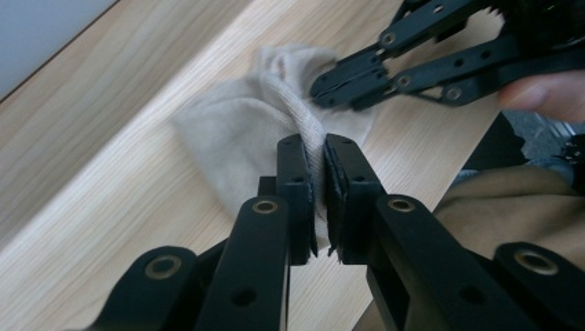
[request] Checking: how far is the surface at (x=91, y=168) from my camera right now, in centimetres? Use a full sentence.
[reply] The z-distance from the camera to the surface at (x=91, y=168) is 14.7 centimetres.
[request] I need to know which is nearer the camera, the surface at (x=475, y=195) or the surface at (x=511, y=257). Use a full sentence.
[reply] Of the surface at (x=511, y=257) and the surface at (x=475, y=195), the one nearer the lens is the surface at (x=511, y=257).
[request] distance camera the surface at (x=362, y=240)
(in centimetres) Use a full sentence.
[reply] Along the camera's viewing axis, the surface at (x=362, y=240) is 8.3 centimetres out.
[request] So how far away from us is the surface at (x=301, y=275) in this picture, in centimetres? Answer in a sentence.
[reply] The distance between the camera and the surface at (x=301, y=275) comes out to 17.6 centimetres.
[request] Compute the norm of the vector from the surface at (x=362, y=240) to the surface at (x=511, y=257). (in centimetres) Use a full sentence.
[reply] The distance of the surface at (x=362, y=240) from the surface at (x=511, y=257) is about 3.4 centimetres.
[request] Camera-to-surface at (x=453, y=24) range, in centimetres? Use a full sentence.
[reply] The surface at (x=453, y=24) appears at a camera distance of 13.8 centimetres.
